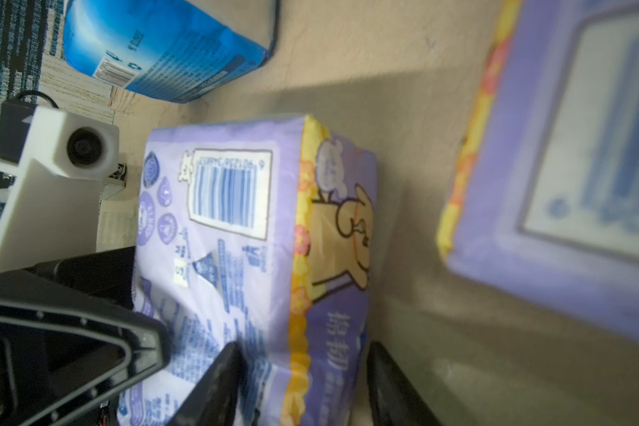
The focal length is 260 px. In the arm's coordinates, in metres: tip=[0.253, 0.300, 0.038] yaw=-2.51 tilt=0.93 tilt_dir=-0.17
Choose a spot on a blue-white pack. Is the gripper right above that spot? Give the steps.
Blue-white pack: at (167, 38)
Spot straight below the gripper: (306, 361)
Offset right in the picture ~ -0.071 m
Offset up in the picture ~ 0.140 m
Picture right, in the arm's axes = (cos(yaw), sin(yaw)) = (cos(-2.51), sin(-2.51)) = (-0.807, -0.590)
Picture up, in the arm's axes = (-sin(yaw), cos(yaw)) = (0.590, -0.807)
Move = offset right * picture right + offset up * picture up = -0.071 * (-0.807, -0.590) + 0.140 * (0.590, -0.807) = (0.140, -0.071) m
New position = tip + move = (0.253, 0.300) + (0.140, -0.071) = (0.393, 0.229) m
Distance to move = sqrt(0.140**2 + (-0.071)**2) = 0.157 m
Lined up (within 0.02 m)? 0.157 >= 0.02, so no
